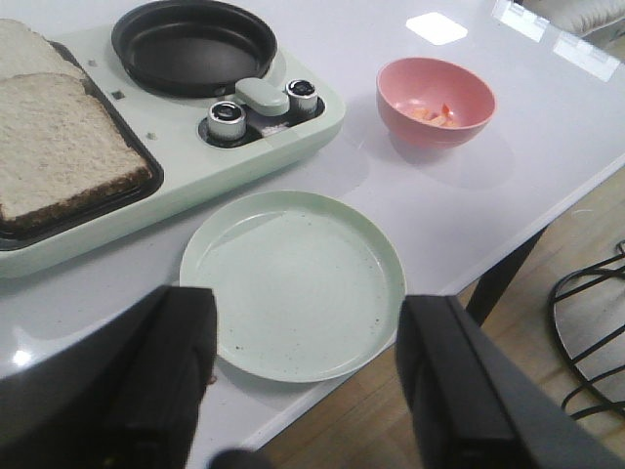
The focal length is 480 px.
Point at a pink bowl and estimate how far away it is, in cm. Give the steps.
Position in the image: (413, 83)
Endpoints: (377, 103), (495, 103)
Size in the image = 495 − 377 = 118 px
Real size ≈ 13.5 cm
Depth = focal length × real size / size in the image = 480 × 13.5 / 118 = 54.9 cm
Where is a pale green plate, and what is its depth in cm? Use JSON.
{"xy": [305, 277], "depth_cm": 41.4}
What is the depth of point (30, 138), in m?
0.38
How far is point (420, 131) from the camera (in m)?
0.50
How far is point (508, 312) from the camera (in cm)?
135.7
